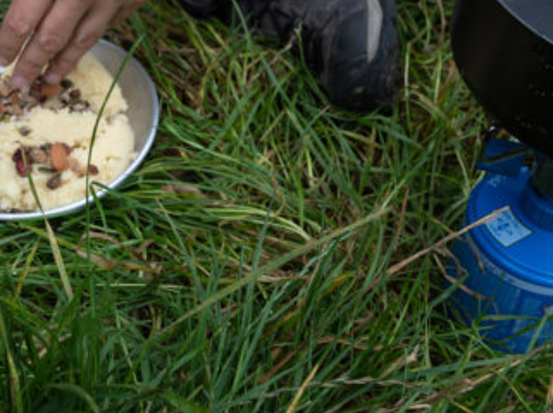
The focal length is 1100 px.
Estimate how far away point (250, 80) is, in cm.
71.1
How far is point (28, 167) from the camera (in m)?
0.623
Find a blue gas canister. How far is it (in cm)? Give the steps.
Pixel: (536, 252)
Edge pixels: (517, 350), (552, 162)
Size in pixels = sqrt((552 - 517)**2 + (350 - 162)**2) = 191 px
Physical size ~ 9.7 cm
Depth = focal length * physical size / size in pixels = 1100 * 9.7 / 191 = 55.9 cm
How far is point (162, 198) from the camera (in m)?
0.643
